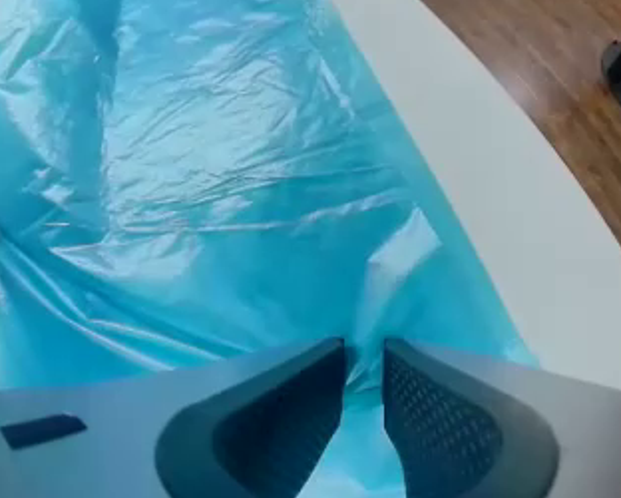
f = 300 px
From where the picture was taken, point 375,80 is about 135 mm away.
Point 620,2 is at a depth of 742 mm.
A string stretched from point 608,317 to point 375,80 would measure 156 mm.
